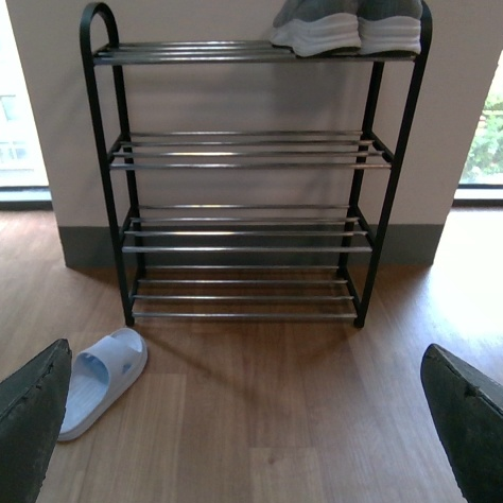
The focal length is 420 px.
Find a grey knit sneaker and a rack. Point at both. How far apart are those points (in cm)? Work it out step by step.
Grey knit sneaker: at (314, 27), depth ~ 52.5 cm
Rack: at (291, 270), depth ~ 104.3 cm
Offset across the image ~ 32.3 cm
Depth offset = 104.3 - 52.5 = 51.8 cm
Straight-line distance = sqrt(offset across the image**2 + depth offset**2) = sqrt(32.3**2 + 51.8**2) = 61.0 cm
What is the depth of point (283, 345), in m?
0.831
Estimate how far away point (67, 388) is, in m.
0.097
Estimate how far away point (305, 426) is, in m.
0.685
